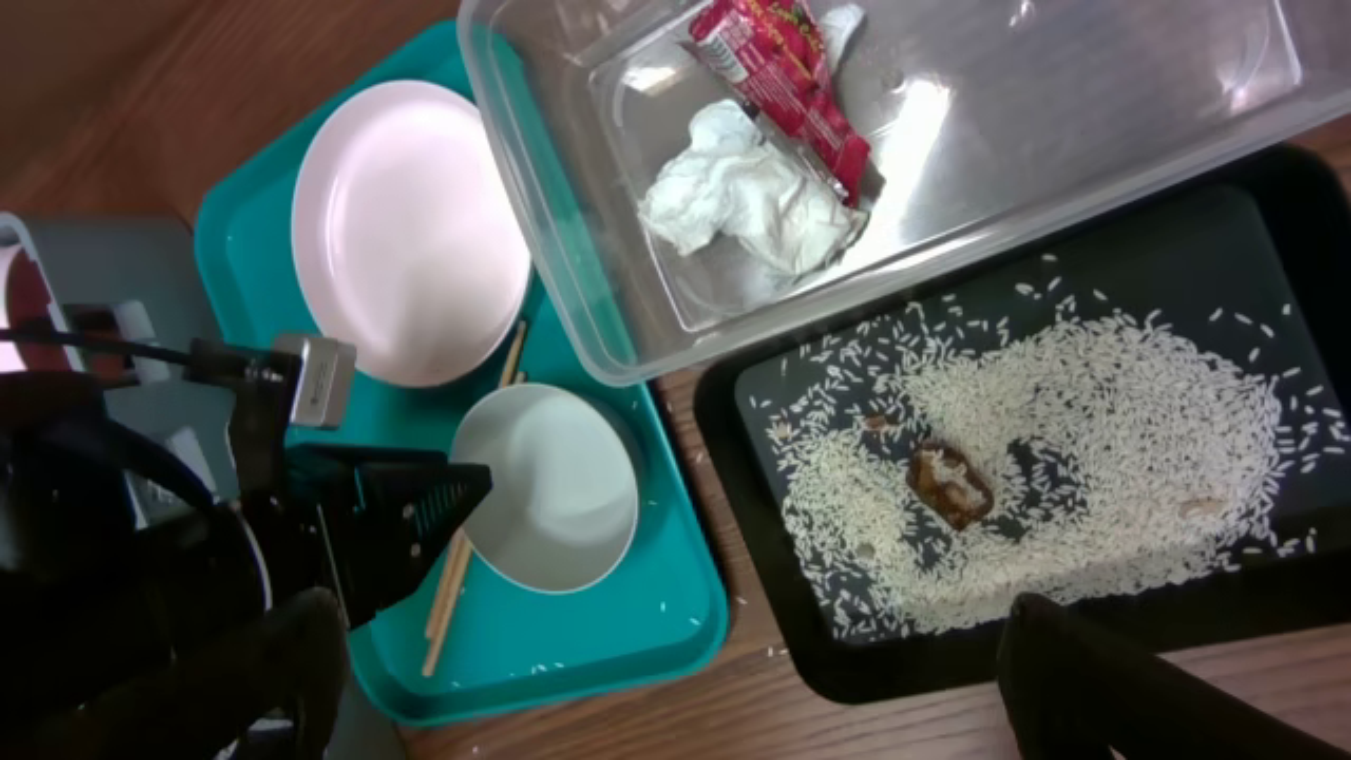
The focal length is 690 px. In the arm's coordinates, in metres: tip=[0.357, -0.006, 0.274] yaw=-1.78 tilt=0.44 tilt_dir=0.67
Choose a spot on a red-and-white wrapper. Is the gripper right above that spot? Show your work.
Red-and-white wrapper: pixel (756, 34)
Going straight down, the gripper lands at: (855, 367)
Error right in the image ≈ -0.050 m
Error up in the image ≈ 0.160 m
Image right, in the arm's axes = (cos(yaw), sin(yaw)) = (cos(-1.78), sin(-1.78)) = (-0.208, -0.978)
Image up, in the arm's axes = (-sin(yaw), cos(yaw)) = (0.978, -0.208)
Move = error right · image right + error up · image up = -0.050 · (-0.208, -0.978) + 0.160 · (0.978, -0.208) = (0.167, 0.016) m
New position = tip + move = (0.357, -0.006) + (0.167, 0.016) = (0.524, 0.010) m
Length of the move = √(0.167² + 0.016²) = 0.168 m
Lined up (within 0.02 m)? 0.168 ≥ 0.02, so no
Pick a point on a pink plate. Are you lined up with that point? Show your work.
Pink plate: pixel (410, 254)
Going straight down, the gripper lands at: (855, 367)
Error right in the image ≈ -0.283 m
Error up in the image ≈ 0.057 m
Image right, in the arm's axes = (cos(yaw), sin(yaw)) = (cos(-1.78), sin(-1.78)) = (-0.208, -0.978)
Image up, in the arm's axes = (-sin(yaw), cos(yaw)) = (0.978, -0.208)
Move = error right · image right + error up · image up = -0.283 · (-0.208, -0.978) + 0.057 · (0.978, -0.208) = (0.115, 0.265) m
New position = tip + move = (0.357, -0.006) + (0.115, 0.265) = (0.472, 0.259) m
Length of the move = √(0.115² + 0.265²) = 0.289 m
Lined up (within 0.02 m)? 0.289 ≥ 0.02, so no
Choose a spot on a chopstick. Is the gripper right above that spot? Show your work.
Chopstick: pixel (452, 592)
Going straight down, the gripper lands at: (855, 367)
Error right in the image ≈ -0.259 m
Error up in the image ≈ -0.171 m
Image right, in the arm's axes = (cos(yaw), sin(yaw)) = (cos(-1.78), sin(-1.78)) = (-0.208, -0.978)
Image up, in the arm's axes = (-sin(yaw), cos(yaw)) = (0.978, -0.208)
Move = error right · image right + error up · image up = -0.259 · (-0.208, -0.978) + (-0.171) · (0.978, -0.208) = (-0.113, 0.289) m
New position = tip + move = (0.357, -0.006) + (-0.113, 0.289) = (0.244, 0.283) m
Length of the move = √((-0.113)² + 0.289²) = 0.310 m
Lined up (within 0.02 m)? 0.310 ≥ 0.02, so no
